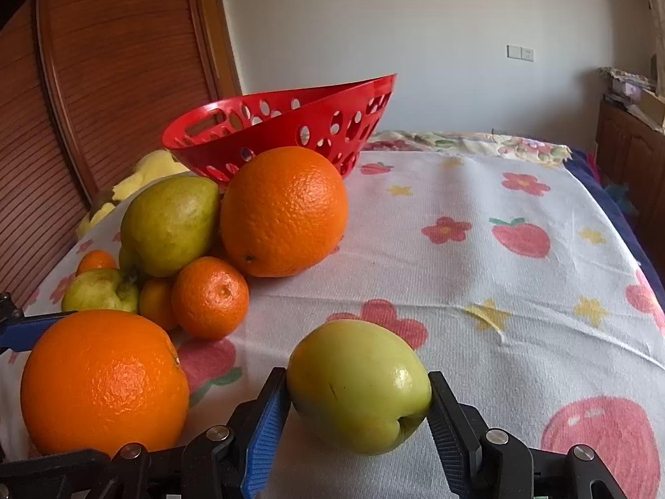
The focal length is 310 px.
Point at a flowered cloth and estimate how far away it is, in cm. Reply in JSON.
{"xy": [515, 274], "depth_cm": 17.8}
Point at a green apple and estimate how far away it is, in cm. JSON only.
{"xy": [358, 387], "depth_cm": 9.2}
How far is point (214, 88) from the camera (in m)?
1.00
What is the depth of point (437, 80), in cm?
155.6
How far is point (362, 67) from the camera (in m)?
1.61
